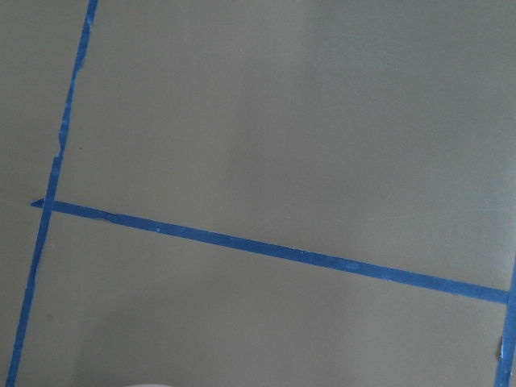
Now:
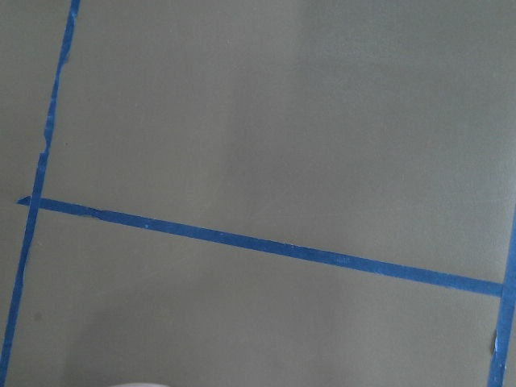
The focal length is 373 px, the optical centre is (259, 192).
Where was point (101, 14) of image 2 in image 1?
[116, 21]
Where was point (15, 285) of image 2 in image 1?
[27, 286]
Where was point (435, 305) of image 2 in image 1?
[442, 312]
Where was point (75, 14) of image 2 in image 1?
[91, 21]
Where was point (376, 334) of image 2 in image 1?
[384, 339]
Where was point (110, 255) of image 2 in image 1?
[121, 258]
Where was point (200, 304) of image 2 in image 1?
[210, 307]
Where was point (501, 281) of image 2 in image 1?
[507, 289]
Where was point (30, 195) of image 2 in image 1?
[43, 198]
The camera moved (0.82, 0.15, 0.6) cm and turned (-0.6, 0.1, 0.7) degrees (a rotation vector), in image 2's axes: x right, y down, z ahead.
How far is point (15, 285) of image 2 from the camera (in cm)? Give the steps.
Same point in image 1: (27, 286)
Lens distortion: small
With the camera's turn undone = (27, 286) rotated by (0.6, -0.1, -0.7) degrees = (28, 285)
Parallax in x = 28 - 15 = 13 px
Pixels from centre = 28 - 259 = -231 px
Depth = (focal length * move right - pixels from centre * move ahead) / parallax = (373 * 0.82 - (-231) * 0.6) / 13 = (305.86 - (-138.6)) / 13 = 444.46 / 13 = 34.2 cm
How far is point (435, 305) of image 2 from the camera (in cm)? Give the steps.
Same point in image 1: (442, 312)
Lens distortion: small
With the camera's turn undone = (442, 312) rotated by (0.6, -0.1, -0.7) degrees = (442, 305)
Parallax in x = 442 - 435 = 7 px, too small to triangulate
Estimated depth ~ 28.3 cm
